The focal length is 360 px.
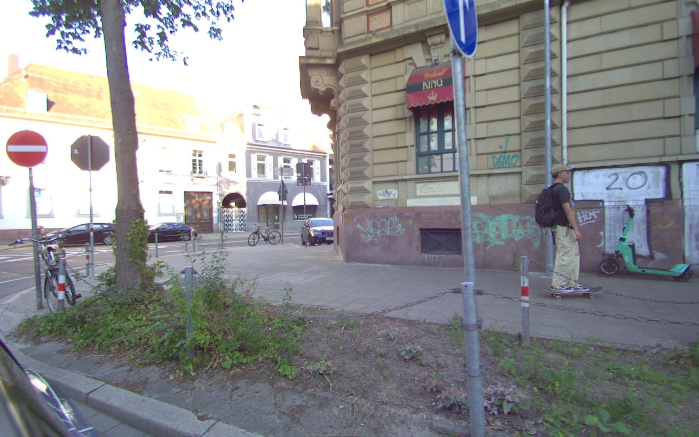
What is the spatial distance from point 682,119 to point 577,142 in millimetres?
1499

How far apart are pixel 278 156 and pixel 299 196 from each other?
4561mm

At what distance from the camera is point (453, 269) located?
7.54 m

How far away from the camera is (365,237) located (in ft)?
28.2

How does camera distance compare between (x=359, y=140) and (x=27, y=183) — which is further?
(x=27, y=183)

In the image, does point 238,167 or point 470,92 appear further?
point 238,167

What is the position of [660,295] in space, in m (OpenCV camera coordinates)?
(4.30, 1.03, 4.94)

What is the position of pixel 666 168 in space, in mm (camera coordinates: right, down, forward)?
(5437, -794, 6131)

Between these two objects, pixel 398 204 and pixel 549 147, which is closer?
pixel 549 147

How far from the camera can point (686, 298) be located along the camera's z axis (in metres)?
4.75

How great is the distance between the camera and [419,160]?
831cm

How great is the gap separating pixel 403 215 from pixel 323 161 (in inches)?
1322

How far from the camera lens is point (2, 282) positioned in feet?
30.1

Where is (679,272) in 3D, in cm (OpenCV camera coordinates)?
(527, 84, 570)

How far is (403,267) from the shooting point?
8.00 meters

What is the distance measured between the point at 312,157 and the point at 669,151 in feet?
116

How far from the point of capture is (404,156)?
833cm

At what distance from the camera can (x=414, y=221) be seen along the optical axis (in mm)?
8042

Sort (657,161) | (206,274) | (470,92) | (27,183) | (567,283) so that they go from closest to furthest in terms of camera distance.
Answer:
(470,92) < (567,283) < (657,161) < (206,274) < (27,183)

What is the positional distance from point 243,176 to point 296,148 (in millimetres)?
6812

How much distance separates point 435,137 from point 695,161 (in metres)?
4.37

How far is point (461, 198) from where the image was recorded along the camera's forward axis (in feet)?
25.2

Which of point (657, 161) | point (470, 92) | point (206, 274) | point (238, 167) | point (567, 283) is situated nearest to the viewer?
point (470, 92)
